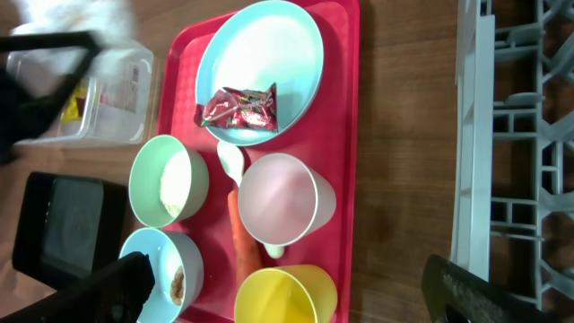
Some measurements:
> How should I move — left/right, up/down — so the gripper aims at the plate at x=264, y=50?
Left 2.8 centimetres, then up 4.5 centimetres
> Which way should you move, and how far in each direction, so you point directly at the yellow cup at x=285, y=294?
Right 0.1 centimetres, then down 17.6 centimetres
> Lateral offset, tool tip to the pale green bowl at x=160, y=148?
Left 17.8 centimetres
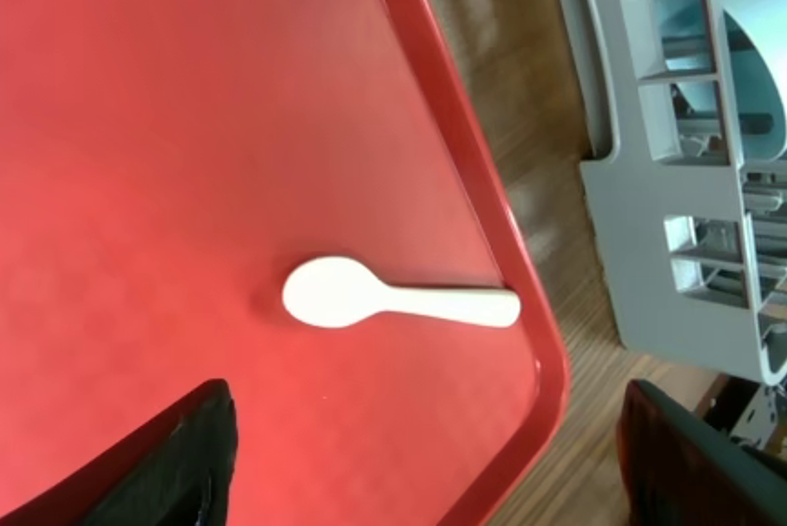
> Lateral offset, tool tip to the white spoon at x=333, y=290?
Left 4.6 centimetres
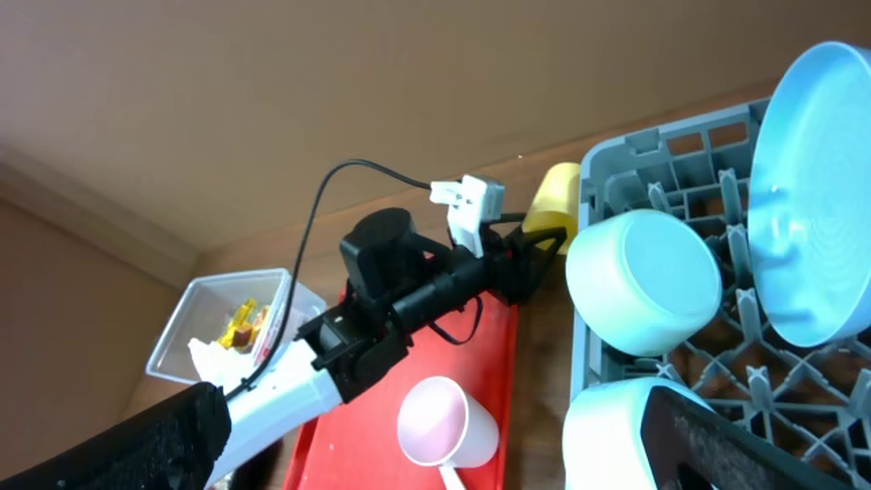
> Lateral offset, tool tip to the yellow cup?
Right 12.6 centimetres
